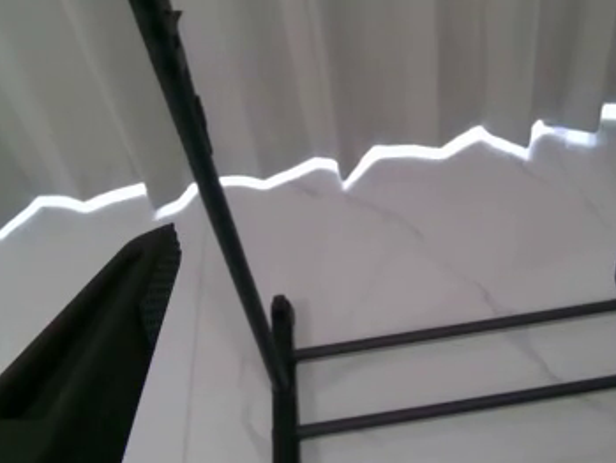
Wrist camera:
Query: How far into the scene is the spot at pixel (45, 244), counting from the camera in m?
Result: About 1.30 m
Query: How far into the scene is the spot at pixel (221, 115), counting from the camera in m?
Result: About 1.28 m
Query: How far into the scene is the spot at pixel (263, 246), counting from the camera in m?
Result: About 1.18 m
Query: How far into the scene is the spot at pixel (304, 410), counting from the camera in m?
Result: About 0.87 m
Query: How far into the scene is the spot at pixel (48, 280), counting from the camera in m?
Result: About 1.21 m
Query: How far into the scene is the spot at pixel (442, 447), counting from the camera in m?
Result: About 0.78 m
Query: Distance of the spot at pixel (450, 170) from the lens in m?
Result: About 1.29 m
Query: If you stretched a string from the spot at pixel (45, 244) straight to the spot at pixel (221, 115), how long would it be in m?
Result: About 0.48 m
